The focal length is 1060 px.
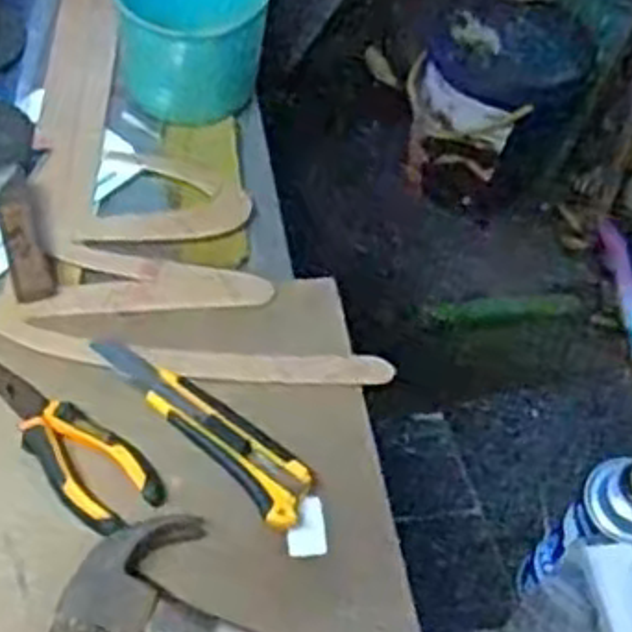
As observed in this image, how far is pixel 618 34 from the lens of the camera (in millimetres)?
1533

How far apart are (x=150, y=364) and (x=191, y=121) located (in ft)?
0.819

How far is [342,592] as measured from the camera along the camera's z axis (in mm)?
631

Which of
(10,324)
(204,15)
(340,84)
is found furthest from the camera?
(340,84)

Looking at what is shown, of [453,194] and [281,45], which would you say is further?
[281,45]

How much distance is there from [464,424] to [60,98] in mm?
432

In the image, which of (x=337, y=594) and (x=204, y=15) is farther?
(x=204, y=15)

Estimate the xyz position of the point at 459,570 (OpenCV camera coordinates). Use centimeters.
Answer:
(11.5, 20.4, 84.8)

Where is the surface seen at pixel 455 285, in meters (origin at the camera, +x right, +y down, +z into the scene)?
(0.203, -0.042, 1.608)

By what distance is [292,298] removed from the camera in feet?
2.455

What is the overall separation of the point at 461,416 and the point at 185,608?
41.2cm

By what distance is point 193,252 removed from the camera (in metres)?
0.799

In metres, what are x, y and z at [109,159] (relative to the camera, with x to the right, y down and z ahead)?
(-0.160, -0.120, 0.833)

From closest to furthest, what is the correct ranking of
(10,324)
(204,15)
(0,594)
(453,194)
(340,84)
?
(0,594) < (10,324) < (204,15) < (453,194) < (340,84)

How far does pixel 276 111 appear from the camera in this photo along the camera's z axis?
191.5 centimetres

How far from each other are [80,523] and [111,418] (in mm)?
76

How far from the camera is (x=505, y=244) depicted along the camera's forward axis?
162.4 cm

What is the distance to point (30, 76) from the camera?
2.873 ft

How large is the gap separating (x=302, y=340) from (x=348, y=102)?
3.893 feet

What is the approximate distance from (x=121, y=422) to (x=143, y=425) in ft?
0.047

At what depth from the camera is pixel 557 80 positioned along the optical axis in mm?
1550

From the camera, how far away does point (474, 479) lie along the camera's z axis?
2.932 ft

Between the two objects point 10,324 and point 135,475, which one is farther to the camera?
point 10,324
